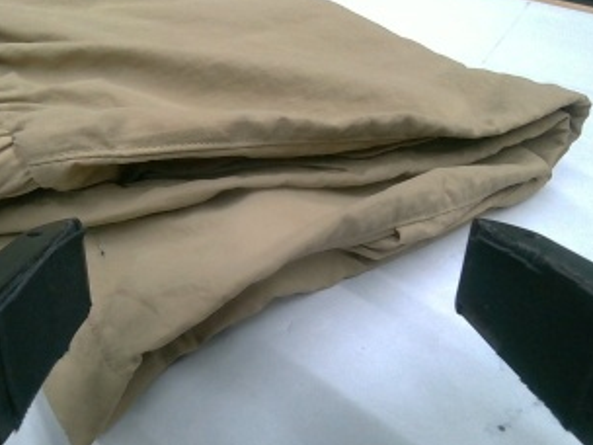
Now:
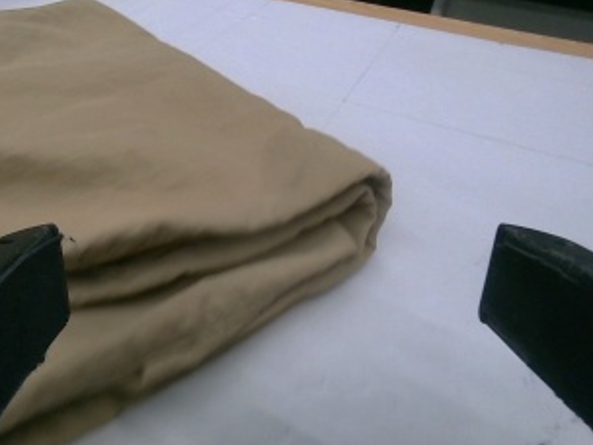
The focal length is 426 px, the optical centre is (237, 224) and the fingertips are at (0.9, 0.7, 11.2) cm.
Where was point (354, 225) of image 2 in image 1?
[539, 151]
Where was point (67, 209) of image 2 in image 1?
[261, 110]
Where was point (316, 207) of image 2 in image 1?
[525, 125]
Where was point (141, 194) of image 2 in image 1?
[330, 103]
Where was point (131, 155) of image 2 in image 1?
[317, 71]
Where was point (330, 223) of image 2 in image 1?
[522, 145]
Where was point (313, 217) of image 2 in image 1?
[515, 136]
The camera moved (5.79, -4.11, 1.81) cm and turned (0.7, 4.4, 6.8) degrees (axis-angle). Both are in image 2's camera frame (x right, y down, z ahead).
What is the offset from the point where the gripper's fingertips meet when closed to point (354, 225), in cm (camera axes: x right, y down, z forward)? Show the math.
In image 1: (539, 151)
Lens distortion: small
Corrected for the turn = (539, 151) rotated by (-0.7, -4.4, -6.8) degrees = (482, 128)
Disparity in x = 482 - 354 = 128 px
Pixels from centre = 482 - 237 = 245 px
Depth = (focal length * move right - pixels from centre * move ahead) / disparity = (426 * 5.79 - 245 * 1.81) / 128 = (2466.54 - 443.45) / 128 = 2023.09 / 128 = 15.8 cm
Right of the camera = (x - centre x) * depth / focal length = (354 - 237) * 15.8 / 426 = 4.3 cm
Down from the camera = (y - centre y) * depth / focal length = (225 - 224) * 15.8 / 426 = 0.0 cm
Offset = (right, down, depth) - fingertips = (4.3, 0.0, 15.8) - (0.9, 0.7, 11.2) = (3.4, -0.7, 4.6) cm
If I closed now, would that point be between the fingertips? no
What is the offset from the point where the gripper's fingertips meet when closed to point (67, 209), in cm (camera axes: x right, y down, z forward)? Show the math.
In image 1: (261, 110)
Lens distortion: small
Corrected for the turn = (261, 110) rotated by (-0.7, -4.4, -6.8) degrees = (215, 115)
Disparity in x = 215 - 67 = 148 px
Pixels from centre = 215 - 237 = -22 px
Depth = (focal length * move right - pixels from centre * move ahead) / disparity = (426 * 5.79 - (-22) * 1.81) / 148 = (2466.54 - (-39.82)) / 148 = 2506.36 / 148 = 16.9 cm
Right of the camera = (x - centre x) * depth / focal length = (67 - 237) * 16.9 / 426 = -6.7 cm
Down from the camera = (y - centre y) * depth / focal length = (209 - 224) * 16.9 / 426 = -0.6 cm
Offset = (right, down, depth) - fingertips = (-6.7, -0.6, 16.9) - (0.9, 0.7, 11.2) = (-7.6, -1.3, 5.7) cm
If I closed now, would that point be between the fingertips? no
